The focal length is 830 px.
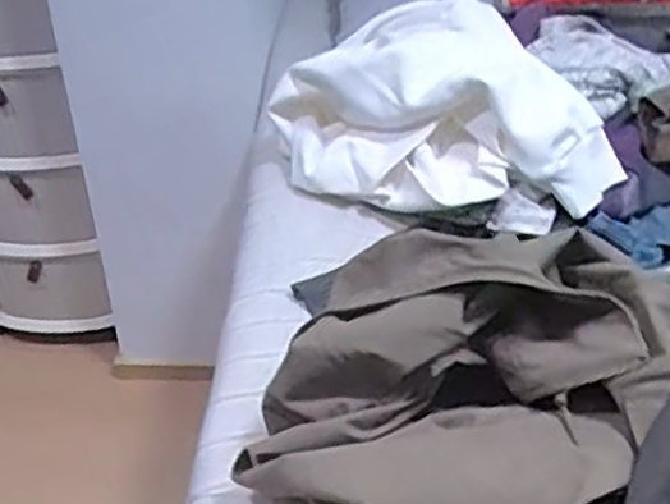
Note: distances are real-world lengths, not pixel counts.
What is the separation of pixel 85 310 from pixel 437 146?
1022mm

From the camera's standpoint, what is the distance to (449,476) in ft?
1.854

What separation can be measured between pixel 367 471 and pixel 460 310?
139mm

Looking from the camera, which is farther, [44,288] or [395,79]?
[44,288]

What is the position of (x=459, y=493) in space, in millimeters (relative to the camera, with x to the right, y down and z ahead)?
(84, 163, 558)

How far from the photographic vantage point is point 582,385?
613mm

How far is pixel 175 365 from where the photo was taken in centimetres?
169.9

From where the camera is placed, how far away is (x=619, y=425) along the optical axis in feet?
1.993

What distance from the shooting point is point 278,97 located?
106.4cm

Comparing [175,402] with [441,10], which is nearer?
[441,10]

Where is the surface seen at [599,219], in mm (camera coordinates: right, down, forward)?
(287, -35, 906)

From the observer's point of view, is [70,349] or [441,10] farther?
[70,349]

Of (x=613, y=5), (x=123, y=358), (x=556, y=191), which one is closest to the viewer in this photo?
(x=556, y=191)

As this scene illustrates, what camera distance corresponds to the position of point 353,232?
1.046m

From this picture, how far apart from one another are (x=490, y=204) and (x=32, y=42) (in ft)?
2.606

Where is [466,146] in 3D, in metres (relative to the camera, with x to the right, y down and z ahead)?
(0.152, -0.122, 0.965)

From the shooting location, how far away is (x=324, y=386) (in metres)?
0.658

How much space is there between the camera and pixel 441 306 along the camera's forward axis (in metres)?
0.624

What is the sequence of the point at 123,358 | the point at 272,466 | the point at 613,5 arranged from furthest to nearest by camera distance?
the point at 123,358, the point at 613,5, the point at 272,466

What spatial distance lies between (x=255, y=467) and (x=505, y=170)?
1.572 feet

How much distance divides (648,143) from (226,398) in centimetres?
57.9

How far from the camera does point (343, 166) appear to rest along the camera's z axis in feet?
3.344

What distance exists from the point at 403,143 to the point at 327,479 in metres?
0.497
